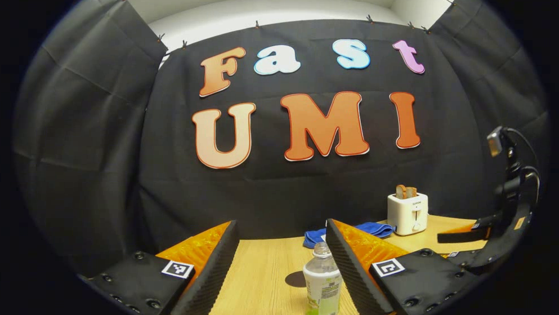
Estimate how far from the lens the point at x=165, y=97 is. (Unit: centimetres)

I'd say 76.2 cm.

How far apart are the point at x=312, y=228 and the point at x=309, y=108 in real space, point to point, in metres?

roughly 0.557 m

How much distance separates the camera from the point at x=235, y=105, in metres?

I'd say 0.734 m.

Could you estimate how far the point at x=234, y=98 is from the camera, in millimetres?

Depth: 751 mm.

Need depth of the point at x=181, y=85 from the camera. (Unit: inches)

About 30.3 in from the camera.

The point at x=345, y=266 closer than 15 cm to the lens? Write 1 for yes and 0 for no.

1

